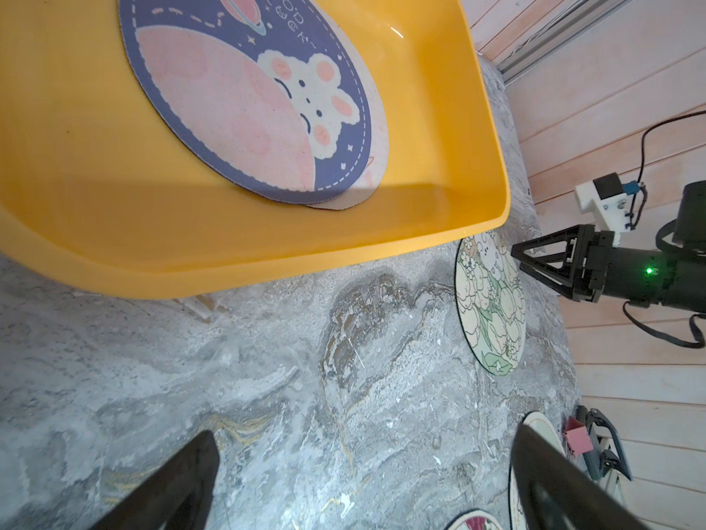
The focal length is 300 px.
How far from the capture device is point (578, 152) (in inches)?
21.52

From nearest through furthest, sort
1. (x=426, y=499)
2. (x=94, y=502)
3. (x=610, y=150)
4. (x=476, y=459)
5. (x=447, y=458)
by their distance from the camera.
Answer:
(x=94, y=502)
(x=426, y=499)
(x=447, y=458)
(x=476, y=459)
(x=610, y=150)

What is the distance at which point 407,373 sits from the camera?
255 mm

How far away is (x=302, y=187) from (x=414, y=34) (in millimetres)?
236

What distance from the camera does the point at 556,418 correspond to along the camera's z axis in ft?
1.395

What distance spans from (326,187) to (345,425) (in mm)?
165

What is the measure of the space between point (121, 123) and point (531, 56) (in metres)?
0.684

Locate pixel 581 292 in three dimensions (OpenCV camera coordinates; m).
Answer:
(0.272, 0.031, 0.340)

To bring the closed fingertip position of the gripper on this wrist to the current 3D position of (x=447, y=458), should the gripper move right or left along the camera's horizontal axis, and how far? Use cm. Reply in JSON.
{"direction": "right", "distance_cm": 8.3}

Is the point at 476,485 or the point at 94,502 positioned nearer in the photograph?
the point at 94,502

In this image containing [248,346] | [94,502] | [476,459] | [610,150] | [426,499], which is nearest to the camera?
[94,502]

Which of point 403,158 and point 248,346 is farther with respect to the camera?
point 403,158

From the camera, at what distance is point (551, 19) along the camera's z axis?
520 mm

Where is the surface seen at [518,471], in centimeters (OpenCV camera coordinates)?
(5.0, 5.8, 8.6)

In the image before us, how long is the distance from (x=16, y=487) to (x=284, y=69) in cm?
25.4

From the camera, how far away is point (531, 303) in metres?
0.445

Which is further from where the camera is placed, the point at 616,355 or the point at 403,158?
the point at 616,355

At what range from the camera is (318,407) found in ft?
0.656

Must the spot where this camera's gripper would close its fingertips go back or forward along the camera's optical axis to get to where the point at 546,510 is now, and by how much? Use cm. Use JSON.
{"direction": "back", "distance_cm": 1.9}

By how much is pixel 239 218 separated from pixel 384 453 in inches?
7.53

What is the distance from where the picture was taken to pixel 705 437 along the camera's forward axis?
1.536 ft

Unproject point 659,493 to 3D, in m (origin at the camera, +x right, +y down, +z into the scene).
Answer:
(0.576, 0.400, 0.521)

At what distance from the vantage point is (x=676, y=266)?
0.964 ft

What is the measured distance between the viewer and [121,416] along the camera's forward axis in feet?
0.461

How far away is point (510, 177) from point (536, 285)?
173 millimetres

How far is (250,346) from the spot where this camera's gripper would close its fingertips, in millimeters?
109

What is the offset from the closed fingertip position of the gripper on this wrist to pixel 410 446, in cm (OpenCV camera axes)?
(4.4, 8.9, 14.8)
